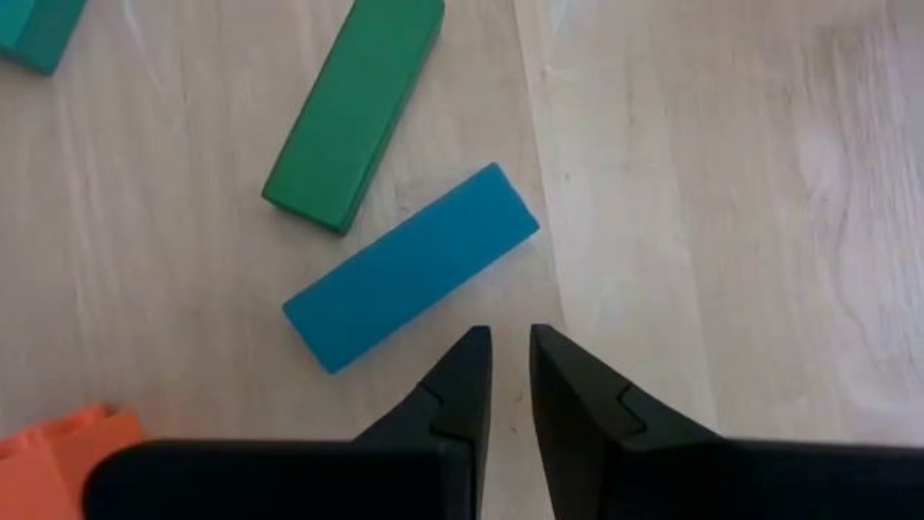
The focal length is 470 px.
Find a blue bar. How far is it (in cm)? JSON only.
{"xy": [451, 240], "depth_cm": 13.2}
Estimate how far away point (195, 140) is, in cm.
13.7
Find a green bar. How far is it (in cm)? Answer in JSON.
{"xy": [325, 166], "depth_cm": 12.9}
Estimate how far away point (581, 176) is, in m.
0.152
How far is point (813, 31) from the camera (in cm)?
16.7
